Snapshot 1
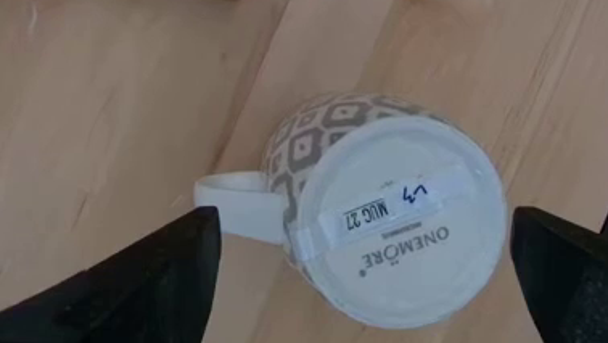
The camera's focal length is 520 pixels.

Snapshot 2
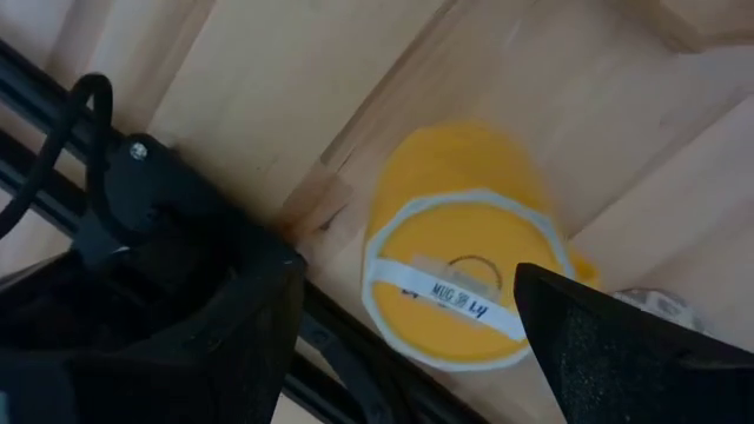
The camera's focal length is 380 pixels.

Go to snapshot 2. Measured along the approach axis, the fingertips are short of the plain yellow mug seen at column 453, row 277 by two centimetres.
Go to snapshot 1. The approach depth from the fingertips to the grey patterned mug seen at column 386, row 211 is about four centimetres.
